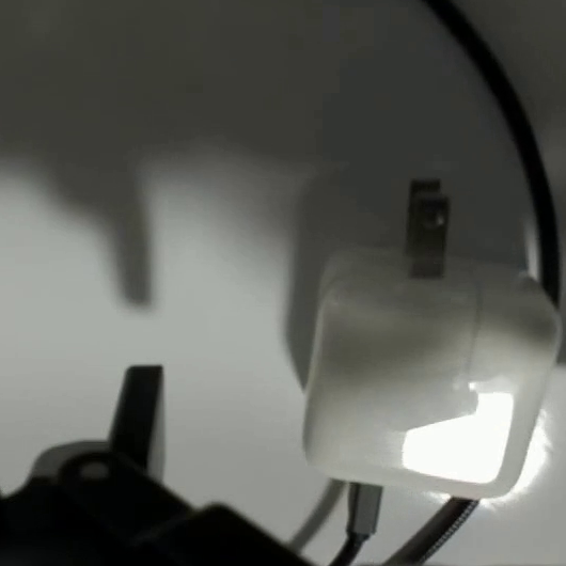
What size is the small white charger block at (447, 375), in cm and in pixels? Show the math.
Physical size ≈ 4.5 cm
Edge pixels: (312, 356), (544, 389)
Size in pixels = √((544 - 312)² + (389 - 356)²) = 234 px
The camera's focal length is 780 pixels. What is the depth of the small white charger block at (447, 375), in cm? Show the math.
Depth = focal length · physical size / size in pixels = 780 · 4.5 / 234 = 15.0 cm
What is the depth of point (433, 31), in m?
0.158
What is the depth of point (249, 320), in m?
0.187
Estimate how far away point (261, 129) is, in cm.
17.0
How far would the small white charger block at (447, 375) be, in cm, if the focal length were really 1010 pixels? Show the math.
Depth = focal length · physical size / size in pixels = 1010 · 4.5 / 234 = 19.4 cm
